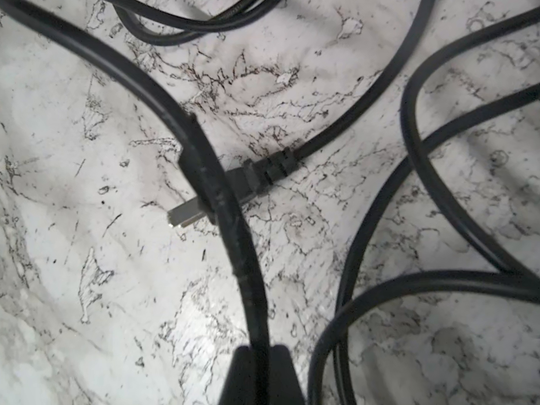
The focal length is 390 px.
Of the spot at pixel (x=403, y=311) and the spot at pixel (x=239, y=149), the lower depth value goes to the spot at pixel (x=403, y=311).
The depth of the spot at pixel (x=216, y=247) is 17.2 centimeters.
In camera coordinates, the spot at pixel (x=408, y=56) has a depth of 14.7 centimeters.
The spot at pixel (x=403, y=311) and the spot at pixel (x=408, y=56) sit about 8.9 centimeters from each other.
Depth-wise, of the spot at pixel (x=194, y=308) and the spot at pixel (x=290, y=390), the nearer is the spot at pixel (x=290, y=390).
The spot at pixel (x=166, y=139) has a depth from the camera of 18.5 centimeters.
The 3D distance between the spot at pixel (x=216, y=247) and the spot at pixel (x=166, y=139) comes to 5.5 centimeters.
